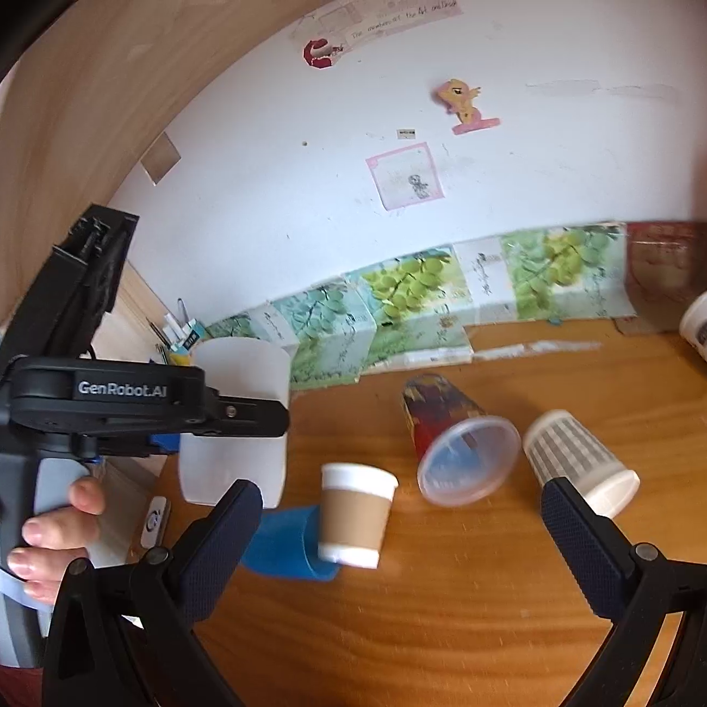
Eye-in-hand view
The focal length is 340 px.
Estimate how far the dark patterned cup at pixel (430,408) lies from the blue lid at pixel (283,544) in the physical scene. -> 7.1 inches.
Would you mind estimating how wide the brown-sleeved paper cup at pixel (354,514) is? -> 2.4 inches.
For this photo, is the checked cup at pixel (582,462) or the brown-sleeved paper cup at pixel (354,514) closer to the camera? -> The checked cup.
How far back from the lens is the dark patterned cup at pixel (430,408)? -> 11.1 inches.
